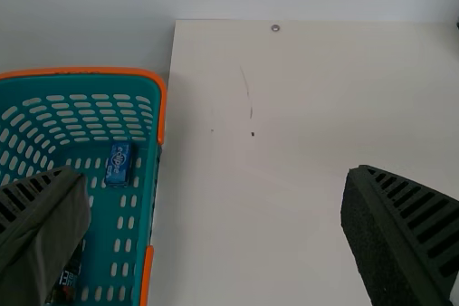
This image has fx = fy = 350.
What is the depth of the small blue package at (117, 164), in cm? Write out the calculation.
Physical span ≈ 7.9 cm
Endpoints: (115, 185), (121, 141)
Span in pixels = √((121 − 115)² + (185 − 141)²) = 44 px
Depth = focal length × physical span ÷ span in pixels = 350 × 7.9 ÷ 44 = 62.8 cm
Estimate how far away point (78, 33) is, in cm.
62.5
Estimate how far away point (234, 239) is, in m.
0.435
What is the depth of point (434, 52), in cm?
57.3
